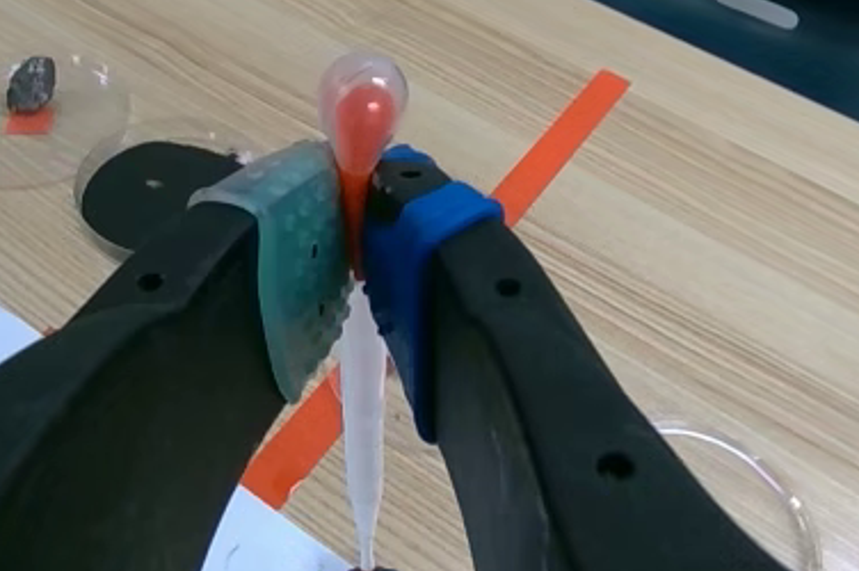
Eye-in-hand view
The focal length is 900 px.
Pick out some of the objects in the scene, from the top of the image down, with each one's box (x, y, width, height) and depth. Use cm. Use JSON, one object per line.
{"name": "dark rock", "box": [7, 55, 50, 59], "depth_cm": 43.2}
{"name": "orange tape strip", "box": [242, 71, 389, 438], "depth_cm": 33.6}
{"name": "orange tape strip", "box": [2, 105, 53, 32], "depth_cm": 43.8}
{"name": "clear petri dish", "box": [73, 116, 190, 142], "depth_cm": 42.1}
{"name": "black disc", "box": [78, 142, 162, 109], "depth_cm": 41.6}

